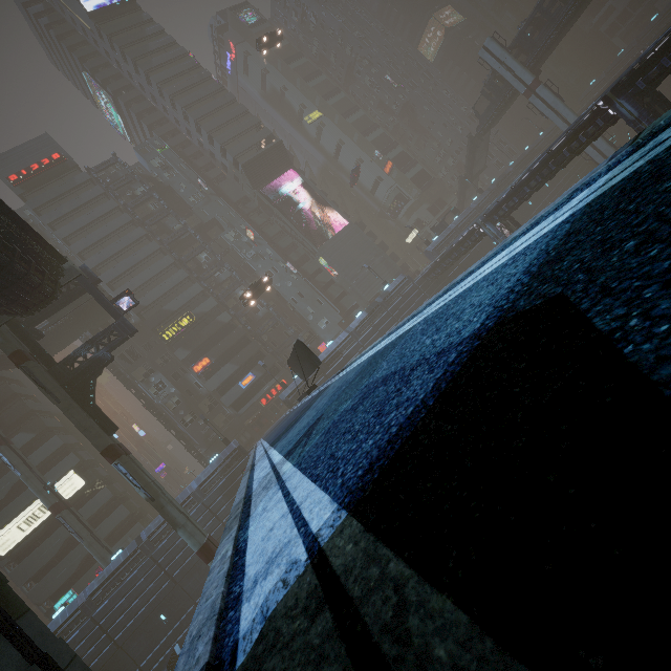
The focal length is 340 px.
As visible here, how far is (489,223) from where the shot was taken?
3394 centimetres

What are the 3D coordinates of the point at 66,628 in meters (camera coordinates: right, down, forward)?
(-23.35, 25.44, 29.12)

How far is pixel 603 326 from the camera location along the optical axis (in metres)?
1.09

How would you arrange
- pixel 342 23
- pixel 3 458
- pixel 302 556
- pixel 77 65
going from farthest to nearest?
pixel 342 23
pixel 77 65
pixel 3 458
pixel 302 556

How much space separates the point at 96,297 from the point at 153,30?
61.1 m

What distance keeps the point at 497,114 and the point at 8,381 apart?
77.5 meters

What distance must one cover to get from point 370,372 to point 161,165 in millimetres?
66429

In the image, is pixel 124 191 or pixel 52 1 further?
pixel 52 1

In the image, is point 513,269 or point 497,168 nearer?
point 513,269

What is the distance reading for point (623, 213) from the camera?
69.0 inches

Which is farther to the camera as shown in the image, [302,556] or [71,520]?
[71,520]

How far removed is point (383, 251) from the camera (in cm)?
5934

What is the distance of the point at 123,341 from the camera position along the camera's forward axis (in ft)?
83.4

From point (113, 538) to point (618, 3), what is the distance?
141084mm

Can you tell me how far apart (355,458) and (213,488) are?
37529 mm

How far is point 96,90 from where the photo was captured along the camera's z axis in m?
63.7

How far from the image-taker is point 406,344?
14.2 feet

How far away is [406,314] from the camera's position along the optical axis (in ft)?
145

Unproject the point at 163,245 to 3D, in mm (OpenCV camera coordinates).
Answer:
(-25928, -13476, 50438)

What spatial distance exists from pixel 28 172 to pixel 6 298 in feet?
142

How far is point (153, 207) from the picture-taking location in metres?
54.2

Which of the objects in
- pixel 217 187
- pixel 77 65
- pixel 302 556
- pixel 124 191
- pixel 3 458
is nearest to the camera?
pixel 302 556

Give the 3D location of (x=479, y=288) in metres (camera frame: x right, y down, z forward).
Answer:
(1.42, -0.46, 3.30)
